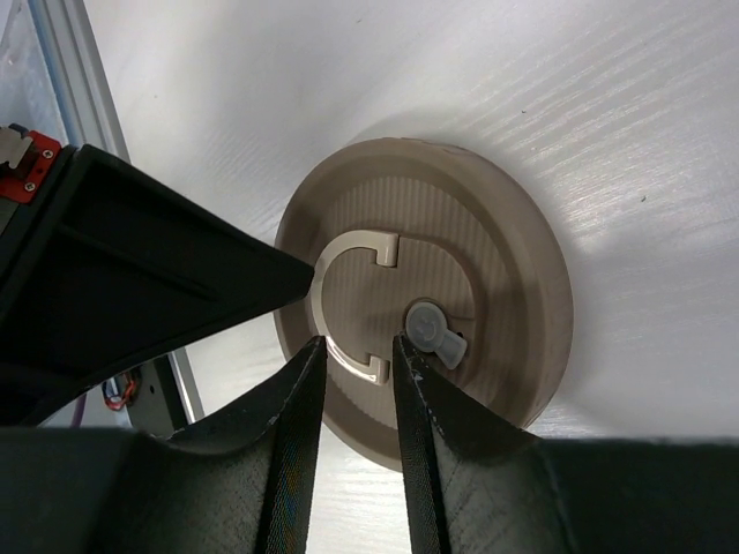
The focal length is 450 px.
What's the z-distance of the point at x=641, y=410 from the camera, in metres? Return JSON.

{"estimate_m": 0.123}

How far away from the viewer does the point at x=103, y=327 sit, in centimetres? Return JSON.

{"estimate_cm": 12.9}

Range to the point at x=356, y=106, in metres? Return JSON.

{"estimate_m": 0.172}

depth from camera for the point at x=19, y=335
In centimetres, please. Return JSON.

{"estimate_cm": 11.8}

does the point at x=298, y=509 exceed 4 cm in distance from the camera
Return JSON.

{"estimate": true}

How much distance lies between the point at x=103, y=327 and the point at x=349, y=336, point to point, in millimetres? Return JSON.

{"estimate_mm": 79}

